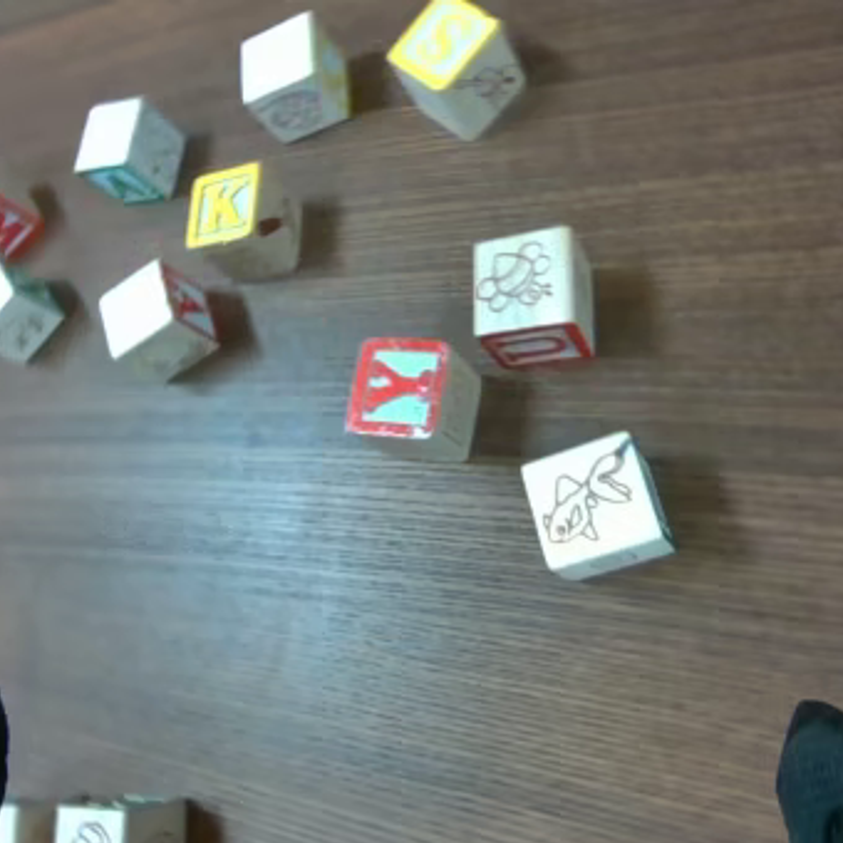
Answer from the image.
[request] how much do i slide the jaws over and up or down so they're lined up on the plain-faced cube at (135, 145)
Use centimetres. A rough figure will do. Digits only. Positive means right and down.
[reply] [-11, -5]
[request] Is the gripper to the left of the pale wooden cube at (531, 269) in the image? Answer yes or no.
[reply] Yes.
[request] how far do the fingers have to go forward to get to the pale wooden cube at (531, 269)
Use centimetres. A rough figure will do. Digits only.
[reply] 16
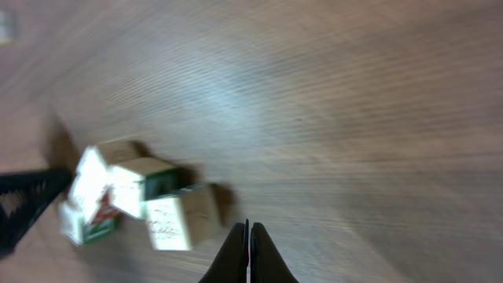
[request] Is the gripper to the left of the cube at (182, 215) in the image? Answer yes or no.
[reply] No.
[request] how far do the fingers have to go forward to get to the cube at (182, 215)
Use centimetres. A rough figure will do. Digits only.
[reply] 4
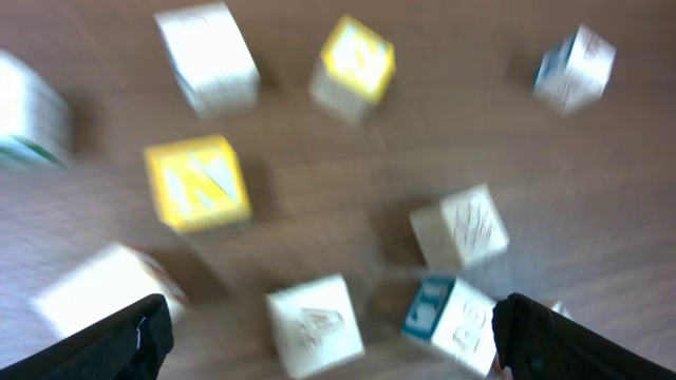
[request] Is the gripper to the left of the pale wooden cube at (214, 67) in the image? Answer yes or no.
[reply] No.
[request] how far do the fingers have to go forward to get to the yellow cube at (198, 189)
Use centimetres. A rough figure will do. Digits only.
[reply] 4
